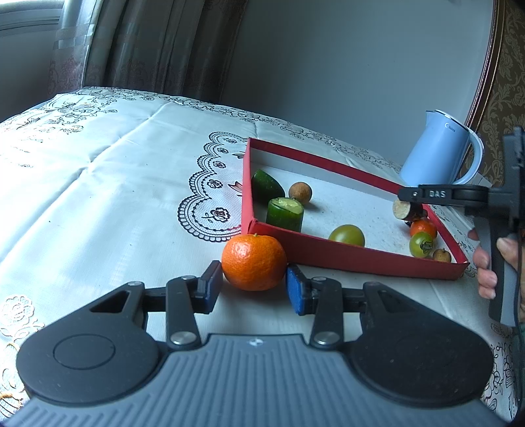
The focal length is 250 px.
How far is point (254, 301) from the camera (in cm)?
15.7
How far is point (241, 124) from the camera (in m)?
0.48
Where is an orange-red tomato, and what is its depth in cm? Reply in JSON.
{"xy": [423, 228], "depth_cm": 28.2}
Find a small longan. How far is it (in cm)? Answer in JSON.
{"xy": [442, 255], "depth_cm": 24.8}
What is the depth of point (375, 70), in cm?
94.8
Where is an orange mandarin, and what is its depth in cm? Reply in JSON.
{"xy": [254, 263], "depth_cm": 13.7}
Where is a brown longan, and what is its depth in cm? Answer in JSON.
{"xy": [300, 192], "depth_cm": 26.5}
